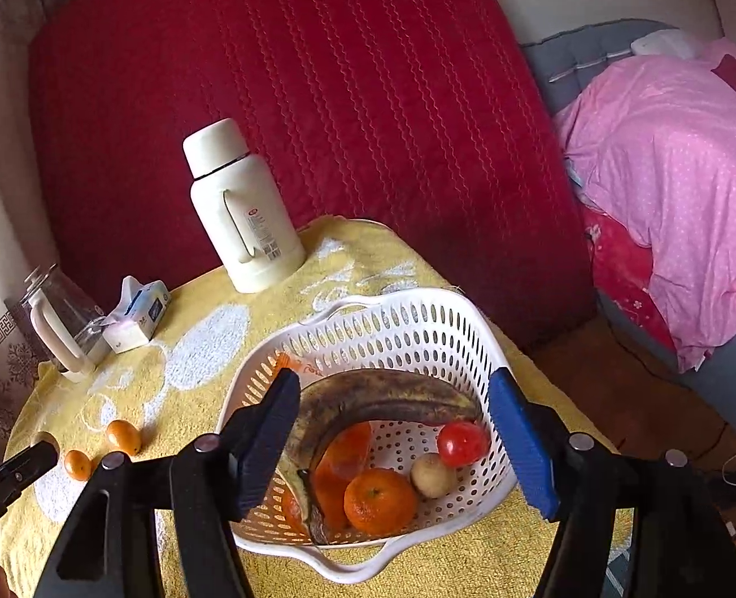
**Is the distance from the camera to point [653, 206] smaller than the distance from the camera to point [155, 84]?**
yes

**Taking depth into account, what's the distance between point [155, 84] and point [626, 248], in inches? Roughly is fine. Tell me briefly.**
About 62 inches, straight-line.

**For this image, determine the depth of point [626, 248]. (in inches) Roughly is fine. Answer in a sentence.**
The depth is 33 inches.

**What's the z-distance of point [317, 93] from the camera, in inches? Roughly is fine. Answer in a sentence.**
That's 34 inches.

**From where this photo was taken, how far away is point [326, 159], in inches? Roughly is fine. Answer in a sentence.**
The depth is 36 inches.

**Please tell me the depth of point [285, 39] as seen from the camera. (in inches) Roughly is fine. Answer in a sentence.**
It's about 32 inches away.

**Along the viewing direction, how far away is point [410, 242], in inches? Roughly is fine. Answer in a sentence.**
The camera is 39 inches from point [410, 242].

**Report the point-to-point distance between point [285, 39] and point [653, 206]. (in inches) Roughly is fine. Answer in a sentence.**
It comes to 46 inches.

